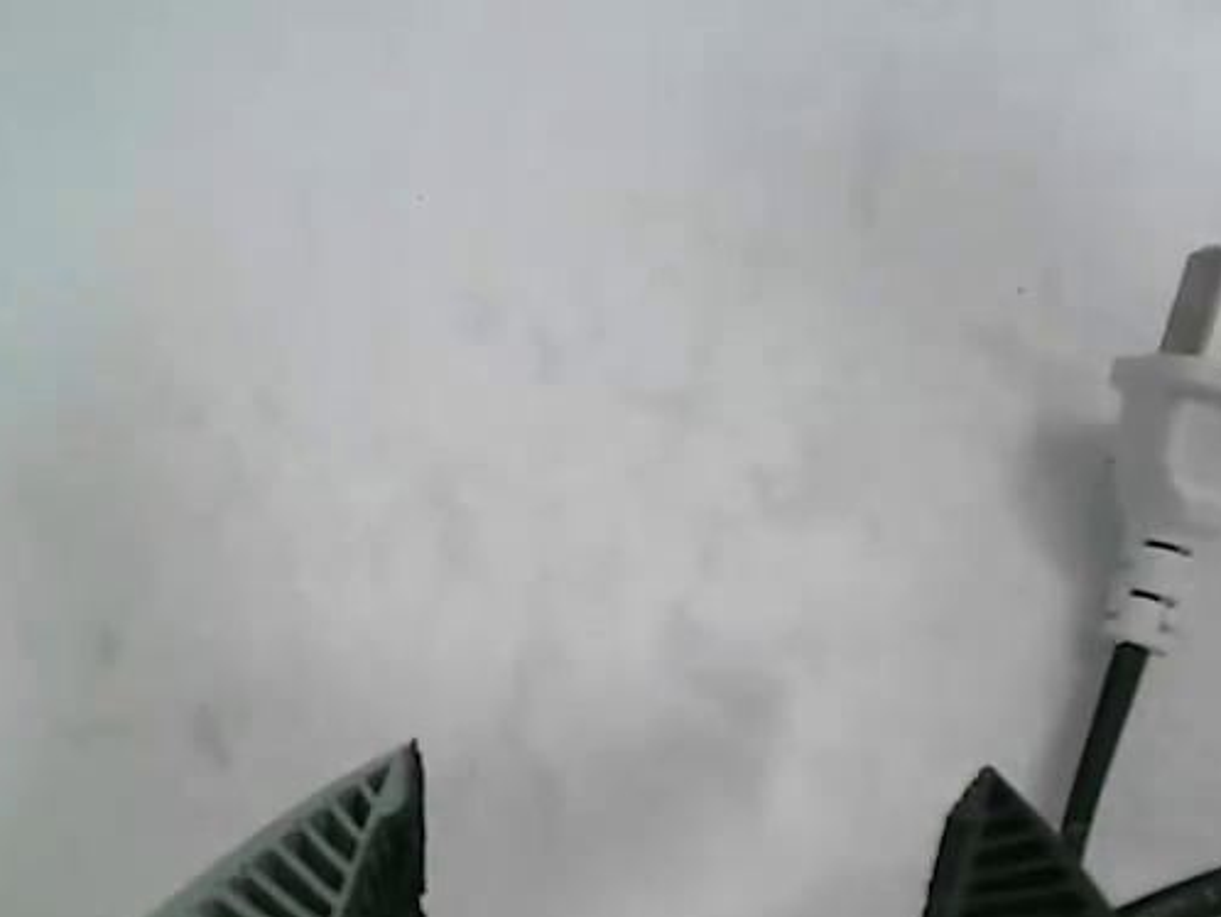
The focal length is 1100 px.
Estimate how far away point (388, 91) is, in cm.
20.9
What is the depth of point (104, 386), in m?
0.205
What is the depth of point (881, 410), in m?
0.171
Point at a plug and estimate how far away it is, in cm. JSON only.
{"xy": [1192, 410], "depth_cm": 16.0}
